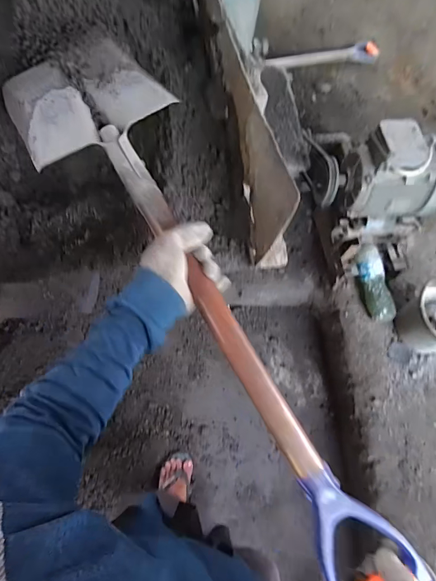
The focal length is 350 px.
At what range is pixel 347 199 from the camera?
45.31 inches

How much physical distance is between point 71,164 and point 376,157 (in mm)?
804

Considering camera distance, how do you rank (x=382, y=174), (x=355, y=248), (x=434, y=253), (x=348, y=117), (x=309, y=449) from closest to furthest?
(x=309, y=449), (x=382, y=174), (x=355, y=248), (x=434, y=253), (x=348, y=117)

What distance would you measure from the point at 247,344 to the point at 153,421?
923 millimetres

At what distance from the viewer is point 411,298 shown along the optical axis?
133.7 cm

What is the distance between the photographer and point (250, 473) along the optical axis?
3.917ft

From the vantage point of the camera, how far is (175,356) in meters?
1.324

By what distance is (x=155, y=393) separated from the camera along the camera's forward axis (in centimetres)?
126.2

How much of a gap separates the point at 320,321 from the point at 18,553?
51.93 inches

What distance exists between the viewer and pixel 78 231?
573 mm

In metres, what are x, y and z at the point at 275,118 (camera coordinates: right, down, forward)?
(0.170, -0.528, 1.194)

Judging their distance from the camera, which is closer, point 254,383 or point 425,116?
point 254,383

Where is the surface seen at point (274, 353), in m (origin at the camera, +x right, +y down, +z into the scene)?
(0.212, 0.263, 1.378)

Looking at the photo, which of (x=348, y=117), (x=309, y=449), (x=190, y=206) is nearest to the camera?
(x=309, y=449)

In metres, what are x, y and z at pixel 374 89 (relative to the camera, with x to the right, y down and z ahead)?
(0.671, -0.861, 1.718)

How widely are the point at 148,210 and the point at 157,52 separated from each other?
1.434ft

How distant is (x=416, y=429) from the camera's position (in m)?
1.136

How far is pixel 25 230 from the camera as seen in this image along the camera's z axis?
575 millimetres

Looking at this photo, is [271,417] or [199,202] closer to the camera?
[271,417]

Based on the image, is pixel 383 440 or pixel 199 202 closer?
pixel 199 202

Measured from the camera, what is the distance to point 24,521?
0.185 meters

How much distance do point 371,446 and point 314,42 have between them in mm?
1753

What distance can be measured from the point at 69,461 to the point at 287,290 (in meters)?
1.198
